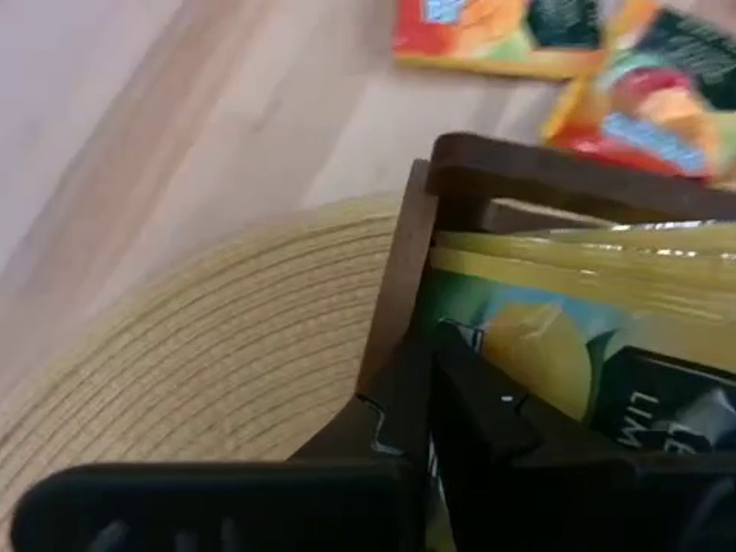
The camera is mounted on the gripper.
The distance between the lens and pixel x=503, y=100 is 17 cm.
Looking through the camera, pixel x=97, y=28 is about 17 cm away.
Straight-line distance, pixel x=275, y=356 to pixel x=238, y=132: 7 cm.
The image puts pixel x=548, y=69 at a depth of 17 cm.
The camera depth at pixel x=259, y=298 is 15 cm.
In camera coordinates, pixel x=275, y=356 has a depth of 15 cm.
The real-world distance between pixel x=503, y=100 and pixel x=267, y=273 is approximately 10 cm.
